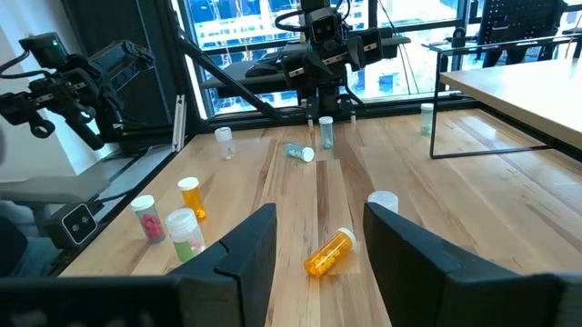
- If objects are stored in an array ordered by image column, with index 0 at the left, which gets index 0: the orange bottle at (330, 253) or the white cap at (144, 201)?
Options: the white cap | the orange bottle
- the white cap
- Scanning this image right to left, as in Arabic, would you reach the white cap at (144, 201) before or after the centre?
Options: before | after
- after
